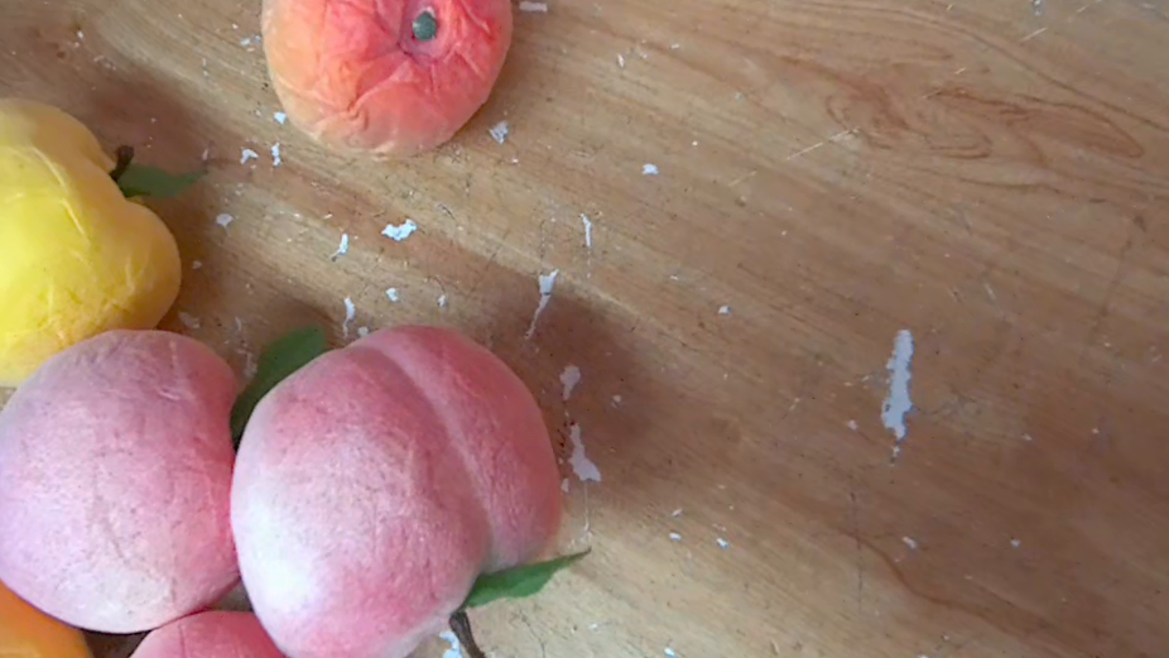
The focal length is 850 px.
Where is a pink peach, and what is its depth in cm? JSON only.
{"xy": [397, 478], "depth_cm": 18.2}
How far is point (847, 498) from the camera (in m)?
0.230
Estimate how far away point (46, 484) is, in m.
0.200
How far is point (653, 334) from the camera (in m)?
0.252
